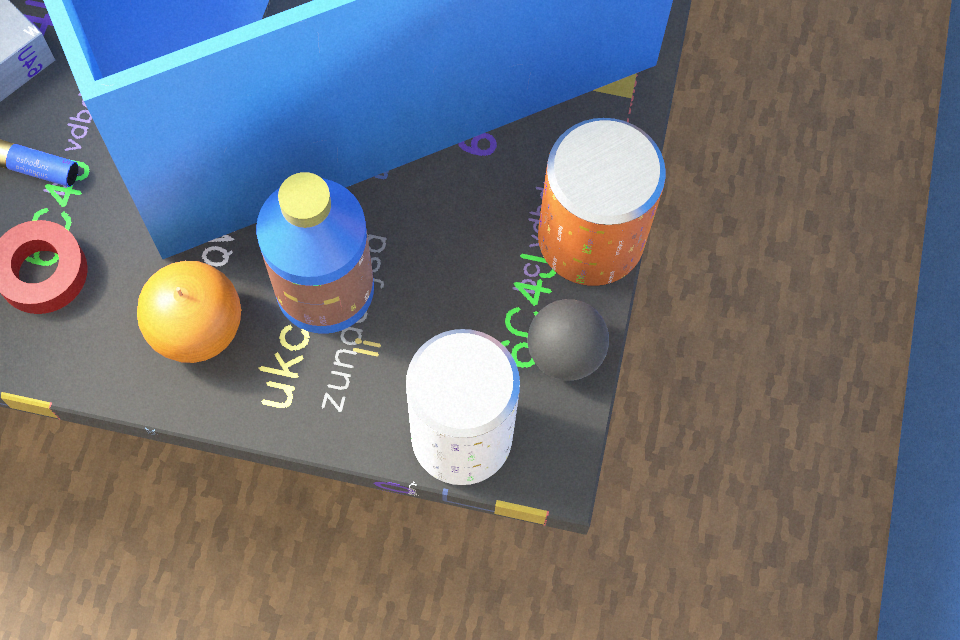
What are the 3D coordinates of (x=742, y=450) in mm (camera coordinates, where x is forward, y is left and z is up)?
(1597, -297, -148)

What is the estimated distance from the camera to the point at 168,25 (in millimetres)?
1030

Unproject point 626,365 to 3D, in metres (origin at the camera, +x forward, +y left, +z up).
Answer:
(1.630, -0.169, -0.053)

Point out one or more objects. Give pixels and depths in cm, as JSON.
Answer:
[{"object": "can", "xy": [462, 405], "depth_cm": 80.8}]

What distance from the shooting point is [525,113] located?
39.65 inches

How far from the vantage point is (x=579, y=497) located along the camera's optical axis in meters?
0.915

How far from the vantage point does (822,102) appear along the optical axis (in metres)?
1.755

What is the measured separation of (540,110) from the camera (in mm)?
1013

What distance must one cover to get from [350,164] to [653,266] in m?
0.771

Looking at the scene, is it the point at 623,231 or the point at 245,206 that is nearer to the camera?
the point at 623,231

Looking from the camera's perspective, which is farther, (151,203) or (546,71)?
(546,71)

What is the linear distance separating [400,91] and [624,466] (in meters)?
0.783

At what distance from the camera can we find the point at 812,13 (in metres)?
1.800

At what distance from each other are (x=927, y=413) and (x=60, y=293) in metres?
0.959

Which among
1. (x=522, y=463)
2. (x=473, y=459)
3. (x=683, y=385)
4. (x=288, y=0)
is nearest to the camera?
(x=473, y=459)

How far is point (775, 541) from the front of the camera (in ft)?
5.121

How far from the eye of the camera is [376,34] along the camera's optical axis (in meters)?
0.828

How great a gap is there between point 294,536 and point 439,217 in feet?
2.206
